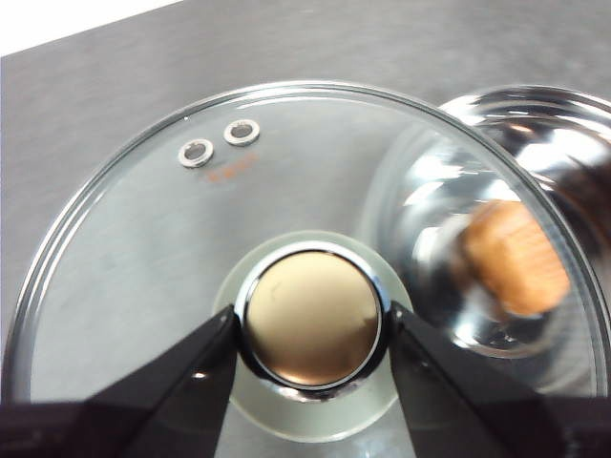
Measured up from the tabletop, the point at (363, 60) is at 0 inches.
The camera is 16 inches above the tabletop.
